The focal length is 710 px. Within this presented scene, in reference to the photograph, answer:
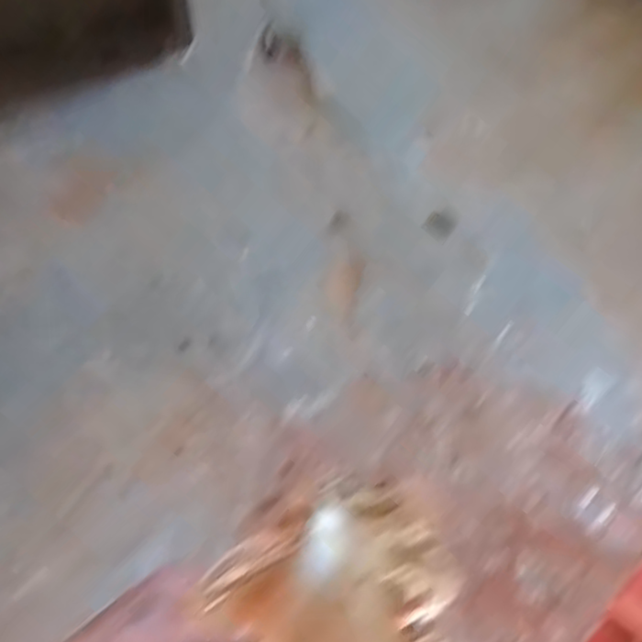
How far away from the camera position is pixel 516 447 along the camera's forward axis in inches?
25.87

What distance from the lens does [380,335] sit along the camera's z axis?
71.9cm

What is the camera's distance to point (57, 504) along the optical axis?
634 millimetres

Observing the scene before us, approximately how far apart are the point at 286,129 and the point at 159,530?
0.483 metres

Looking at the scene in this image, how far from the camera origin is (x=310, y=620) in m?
0.530

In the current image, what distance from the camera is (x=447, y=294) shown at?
0.740 metres

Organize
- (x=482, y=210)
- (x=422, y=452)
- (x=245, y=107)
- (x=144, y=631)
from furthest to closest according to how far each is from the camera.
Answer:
(x=245, y=107), (x=482, y=210), (x=422, y=452), (x=144, y=631)

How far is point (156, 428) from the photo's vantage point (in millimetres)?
668

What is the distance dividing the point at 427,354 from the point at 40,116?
549 mm

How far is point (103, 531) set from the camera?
0.627 m

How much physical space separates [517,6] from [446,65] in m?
0.134

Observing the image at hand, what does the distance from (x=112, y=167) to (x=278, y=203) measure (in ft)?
0.654

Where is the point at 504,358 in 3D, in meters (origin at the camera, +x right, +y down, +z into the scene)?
(0.181, 0.037, 0.703)

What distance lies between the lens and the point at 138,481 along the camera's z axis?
2.114 feet

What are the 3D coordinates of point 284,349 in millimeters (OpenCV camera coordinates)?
(-36, 29, 711)

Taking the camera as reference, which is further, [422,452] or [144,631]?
[422,452]

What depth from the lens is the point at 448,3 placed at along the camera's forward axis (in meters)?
0.916

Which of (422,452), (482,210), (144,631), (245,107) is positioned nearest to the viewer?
(144,631)

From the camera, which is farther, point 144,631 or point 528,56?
point 528,56

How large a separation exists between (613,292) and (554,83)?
30.3cm

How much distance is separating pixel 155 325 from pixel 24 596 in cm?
27.6

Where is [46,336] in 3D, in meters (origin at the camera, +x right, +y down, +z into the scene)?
(-0.278, 0.016, 0.725)

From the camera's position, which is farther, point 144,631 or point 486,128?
point 486,128
